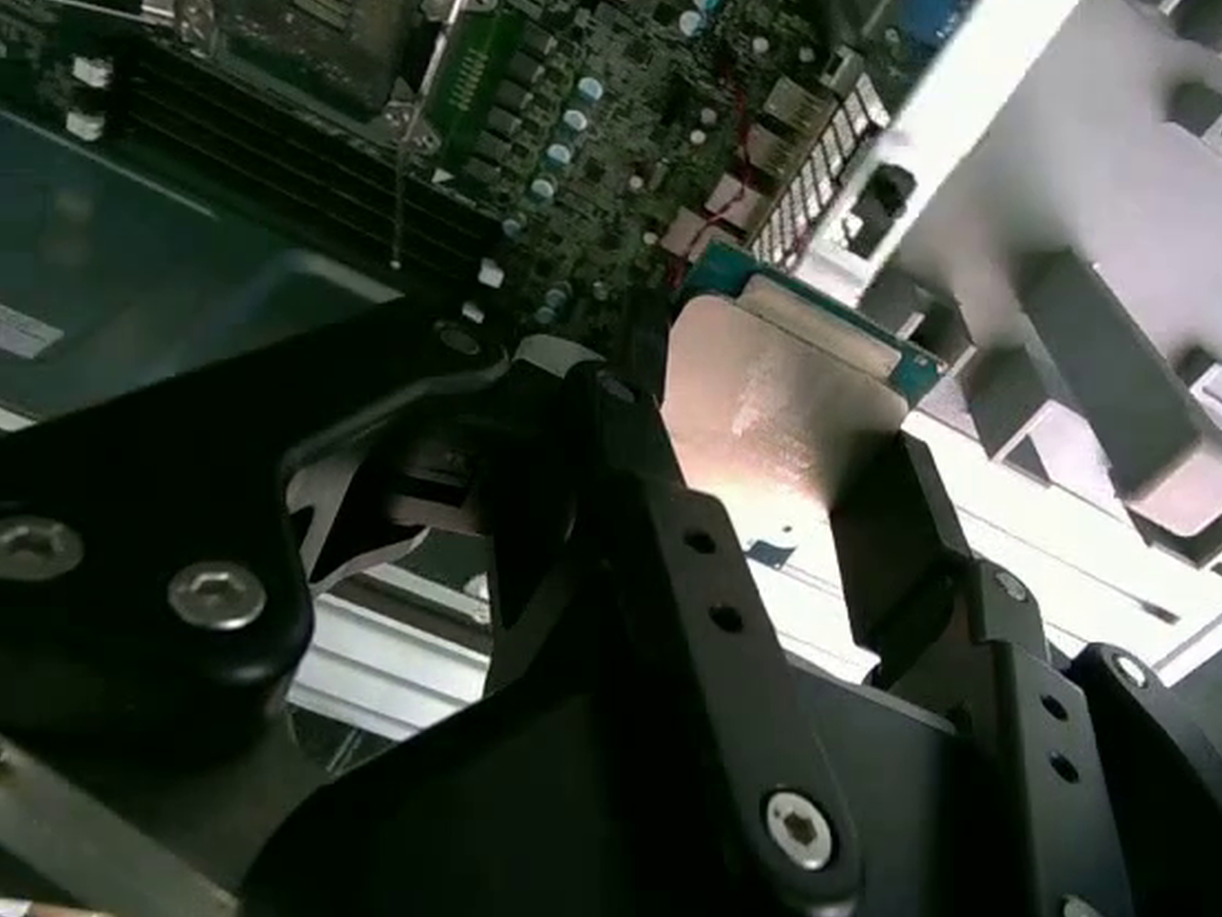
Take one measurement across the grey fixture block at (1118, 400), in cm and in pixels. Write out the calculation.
Physical span ≈ 2.9 cm
Edges: (1090, 424), (1165, 362)
Span in the image = sqrt((1165 - 1090)^2 + (424 - 362)^2) = 97 px
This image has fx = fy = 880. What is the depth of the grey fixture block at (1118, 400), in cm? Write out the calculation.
Depth = focal length * physical span / span in the image = 880 * 2.9 / 97 = 26.3 cm
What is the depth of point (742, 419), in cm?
14.7
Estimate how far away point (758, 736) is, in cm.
6.7
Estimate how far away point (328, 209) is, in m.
0.336
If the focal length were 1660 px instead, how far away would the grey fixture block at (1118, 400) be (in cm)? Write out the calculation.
Depth = focal length * physical span / span in the image = 1660 * 2.9 / 97 = 49.6 cm
